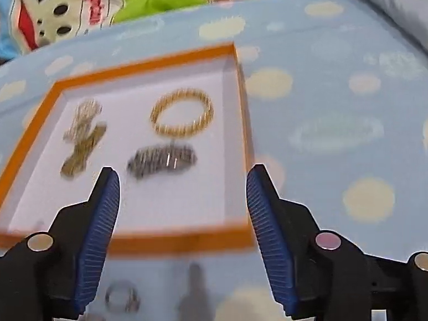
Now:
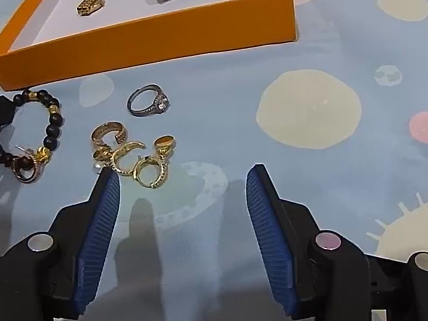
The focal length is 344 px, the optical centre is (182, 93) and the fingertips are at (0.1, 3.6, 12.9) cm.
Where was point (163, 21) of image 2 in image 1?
[133, 240]
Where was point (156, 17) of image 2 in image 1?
[130, 238]
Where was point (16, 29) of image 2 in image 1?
[4, 191]
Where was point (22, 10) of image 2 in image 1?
[10, 167]
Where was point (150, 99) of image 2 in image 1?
[125, 296]
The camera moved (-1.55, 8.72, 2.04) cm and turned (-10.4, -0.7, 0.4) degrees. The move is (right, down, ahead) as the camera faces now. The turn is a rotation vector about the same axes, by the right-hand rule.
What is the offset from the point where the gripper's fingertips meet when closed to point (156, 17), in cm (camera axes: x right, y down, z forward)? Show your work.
Match in image 1: (130, 238)
Lens distortion: too large to triangulate
Estimated depth ≈ 17.7 cm
Right of the camera = (x − centre x) × depth ÷ focal length = (156 − 182) × 17.7 ÷ 344 = -1.3 cm
Down from the camera = (y − centre y) × depth ÷ focal length = (17 − 93) × 17.7 ÷ 344 = -3.9 cm
From the fingertips = (right, down, depth) − fingertips = (-1.3, -3.9, 17.7) − (0.1, 3.6, 12.9) = (-1.4, -7.5, 4.8) cm
Between the fingers? no
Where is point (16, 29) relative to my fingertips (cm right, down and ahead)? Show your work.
Match in image 1: (4, 191)
Lens distortion: too large to triangulate
Estimated depth ≈ 25.1 cm
Right of the camera ≈ -13.5 cm
Down from the camera ≈ -5.1 cm
From the fingertips = (right, down, depth) − fingertips = (-13.5, -5.1, 25.1) − (0.1, 3.6, 12.9) = (-13.6, -8.7, 12.2) cm
Between the fingers? no
